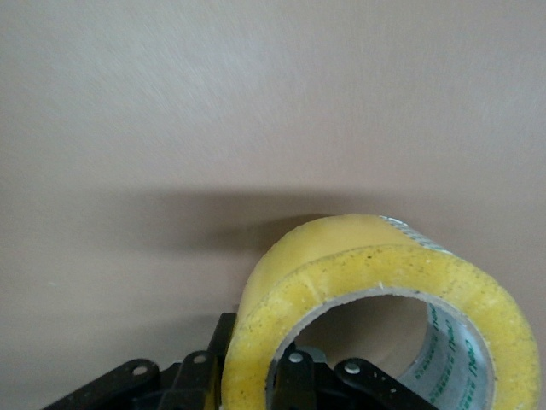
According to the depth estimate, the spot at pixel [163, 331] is 0.164 meters from the camera.
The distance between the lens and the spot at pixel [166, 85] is 0.143 meters.
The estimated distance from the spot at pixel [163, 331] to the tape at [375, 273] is 0.115 meters.
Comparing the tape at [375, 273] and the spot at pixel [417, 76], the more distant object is the spot at pixel [417, 76].
